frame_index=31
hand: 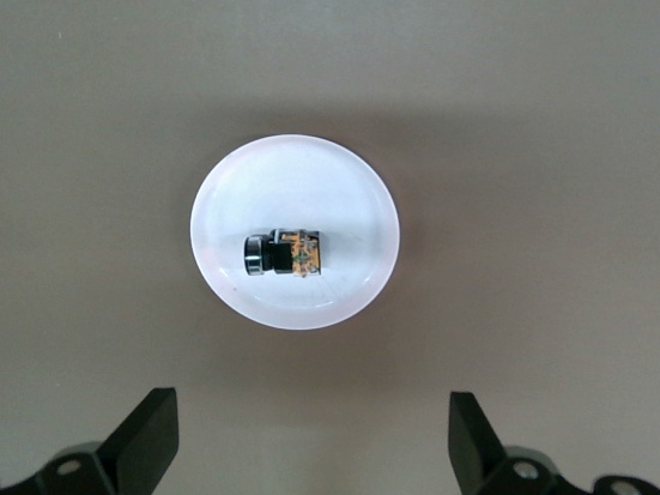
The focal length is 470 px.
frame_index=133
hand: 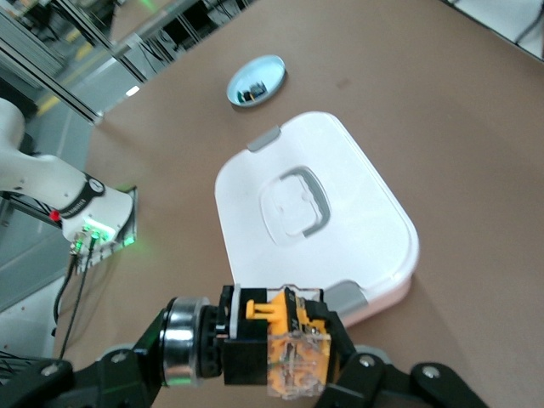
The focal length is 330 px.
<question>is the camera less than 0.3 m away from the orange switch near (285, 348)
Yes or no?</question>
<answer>yes</answer>
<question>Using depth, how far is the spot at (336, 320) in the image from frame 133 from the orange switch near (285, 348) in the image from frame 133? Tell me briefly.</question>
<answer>Estimated: 0.030 m.</answer>
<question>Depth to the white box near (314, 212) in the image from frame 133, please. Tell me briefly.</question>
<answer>Approximately 0.442 m.</answer>
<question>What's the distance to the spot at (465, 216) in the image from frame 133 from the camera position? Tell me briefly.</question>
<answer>The depth is 0.501 m.</answer>
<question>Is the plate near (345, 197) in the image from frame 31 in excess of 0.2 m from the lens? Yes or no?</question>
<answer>yes</answer>
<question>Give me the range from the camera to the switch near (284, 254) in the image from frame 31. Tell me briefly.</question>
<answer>0.406 m.</answer>
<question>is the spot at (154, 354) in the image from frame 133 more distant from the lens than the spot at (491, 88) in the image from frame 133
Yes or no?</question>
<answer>no</answer>
